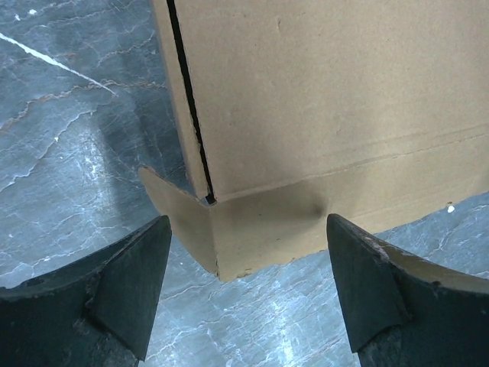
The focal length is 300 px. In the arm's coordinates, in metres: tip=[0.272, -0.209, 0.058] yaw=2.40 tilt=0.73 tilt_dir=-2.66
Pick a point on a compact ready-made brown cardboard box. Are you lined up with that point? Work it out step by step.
Compact ready-made brown cardboard box: at (318, 107)
Going straight down, the gripper lands at: (244, 221)
Offset right in the picture ≈ 0.031 m
Offset up in the picture ≈ 0.055 m
Picture right, in the arm's axes = (cos(yaw), sin(yaw)) = (cos(2.40), sin(2.40)) = (-0.737, 0.675)
Picture up, in the arm's axes = (-sin(yaw), cos(yaw)) = (-0.675, -0.737)
Move = offset right · picture right + offset up · picture up = 0.031 · (-0.737, 0.675) + 0.055 · (-0.675, -0.737) = (-0.060, -0.020) m
Goal = tip + move = (0.272, -0.209) + (-0.060, -0.020) = (0.212, -0.229) m
Length of the move = √((-0.060)² + (-0.020)²) = 0.063 m
Lined up (within 0.02 m)? 0.063 ≥ 0.02, so no
